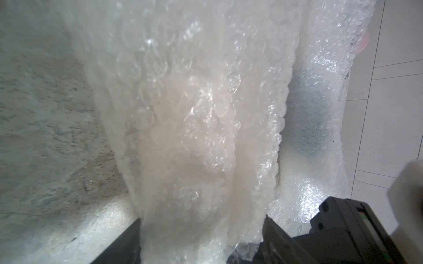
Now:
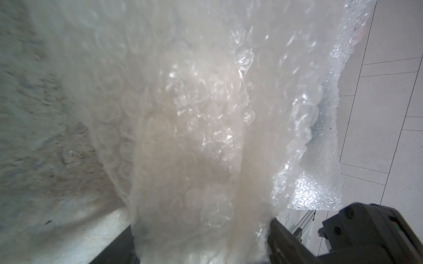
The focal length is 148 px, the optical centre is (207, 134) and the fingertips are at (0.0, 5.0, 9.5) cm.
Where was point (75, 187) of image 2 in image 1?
[94, 209]
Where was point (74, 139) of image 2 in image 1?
[94, 170]
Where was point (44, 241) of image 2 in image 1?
[71, 254]
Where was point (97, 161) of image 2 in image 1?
[112, 187]
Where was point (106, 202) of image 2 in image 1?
[120, 220]
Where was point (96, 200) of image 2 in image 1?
[111, 219]
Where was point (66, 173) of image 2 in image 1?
[87, 198]
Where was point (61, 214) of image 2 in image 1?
[83, 232]
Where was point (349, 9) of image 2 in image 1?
[343, 28]
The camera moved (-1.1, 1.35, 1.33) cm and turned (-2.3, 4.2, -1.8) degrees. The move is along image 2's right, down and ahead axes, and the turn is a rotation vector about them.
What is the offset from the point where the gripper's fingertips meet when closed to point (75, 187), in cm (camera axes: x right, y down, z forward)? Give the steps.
Match in image 1: (94, 209)
Lens distortion: small, but non-square pixels can throw off triangulation
Estimated depth ≈ 8.1 cm
Right of the camera ≈ -7.3 cm
Down from the camera ≈ 2.7 cm
Offset = (right, down, depth) - fingertips = (-7.3, 2.7, 8.1) - (0.0, 5.0, 9.5) = (-7.3, -2.3, -1.4) cm
Between the fingers? no
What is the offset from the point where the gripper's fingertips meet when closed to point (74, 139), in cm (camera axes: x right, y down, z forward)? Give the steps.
Match in image 1: (94, 170)
Lens distortion: small, but non-square pixels can throw off triangulation
Estimated depth ≈ 7.8 cm
Right of the camera = (x - centre x) × depth / focal length = (74 - 207) × 7.8 / 148 = -7.0 cm
Down from the camera = (y - centre y) × depth / focal length = (139 - 134) × 7.8 / 148 = 0.3 cm
Offset = (right, down, depth) - fingertips = (-7.0, 0.3, 7.8) - (0.0, 5.0, 9.5) = (-7.0, -4.7, -1.7) cm
Between the fingers? no
